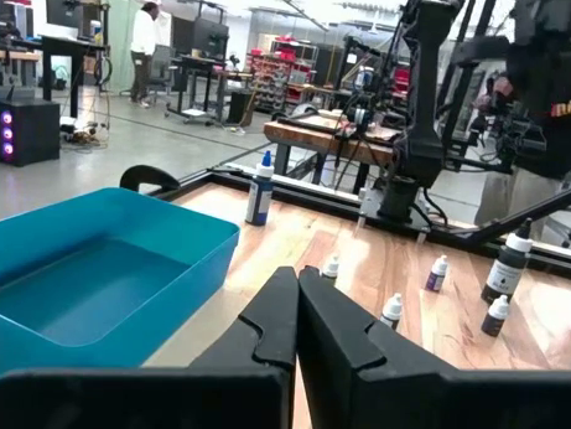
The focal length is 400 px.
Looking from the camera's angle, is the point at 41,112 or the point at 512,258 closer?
the point at 512,258

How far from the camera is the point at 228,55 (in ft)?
16.230

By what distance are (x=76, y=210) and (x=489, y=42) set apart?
20.25 inches

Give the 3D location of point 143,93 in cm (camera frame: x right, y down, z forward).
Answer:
(-180.6, -152.8, 498.3)

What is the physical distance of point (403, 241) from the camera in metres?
0.706

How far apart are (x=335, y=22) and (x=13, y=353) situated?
5247 mm

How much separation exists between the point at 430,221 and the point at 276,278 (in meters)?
0.708

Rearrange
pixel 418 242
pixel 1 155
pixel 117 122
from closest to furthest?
pixel 418 242 → pixel 1 155 → pixel 117 122

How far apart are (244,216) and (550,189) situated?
151.8cm

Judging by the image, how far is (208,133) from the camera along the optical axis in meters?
4.568

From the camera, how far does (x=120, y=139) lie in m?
3.958

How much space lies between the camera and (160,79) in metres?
4.983

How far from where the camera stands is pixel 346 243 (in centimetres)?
66.1

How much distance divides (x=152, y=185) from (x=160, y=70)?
4.755 metres

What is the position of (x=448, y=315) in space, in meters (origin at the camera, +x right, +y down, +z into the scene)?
(0.199, 0.123, 0.497)

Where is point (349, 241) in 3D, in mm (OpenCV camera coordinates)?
(105, 44, 670)

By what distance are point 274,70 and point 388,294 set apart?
4.762m

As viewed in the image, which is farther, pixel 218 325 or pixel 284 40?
pixel 284 40

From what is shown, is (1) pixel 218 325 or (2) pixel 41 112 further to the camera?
(2) pixel 41 112

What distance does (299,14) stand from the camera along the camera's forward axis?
4.920 meters

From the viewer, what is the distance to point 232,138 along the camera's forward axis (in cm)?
449.3

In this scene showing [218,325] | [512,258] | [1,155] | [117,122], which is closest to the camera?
[218,325]

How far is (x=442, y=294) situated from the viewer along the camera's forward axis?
55.1cm
